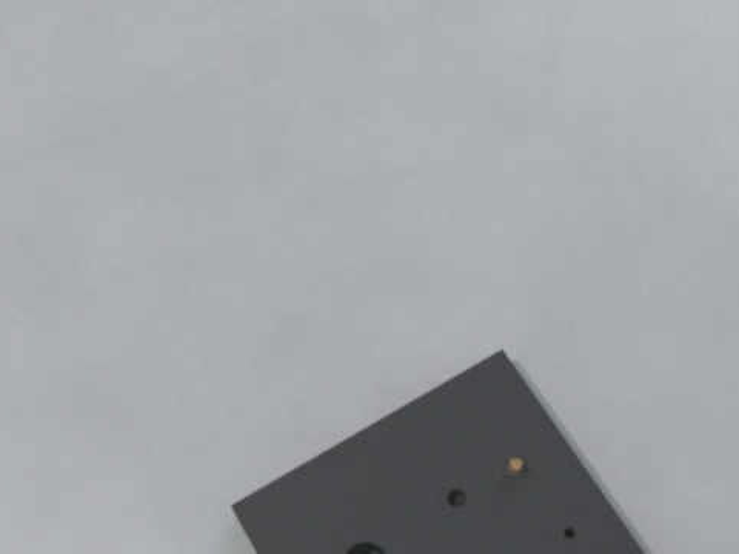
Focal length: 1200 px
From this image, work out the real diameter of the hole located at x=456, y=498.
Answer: 0.01 meters
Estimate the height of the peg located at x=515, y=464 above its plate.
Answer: 0.01 meters
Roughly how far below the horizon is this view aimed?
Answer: 64 deg
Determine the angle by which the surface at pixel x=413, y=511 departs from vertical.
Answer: 90 deg
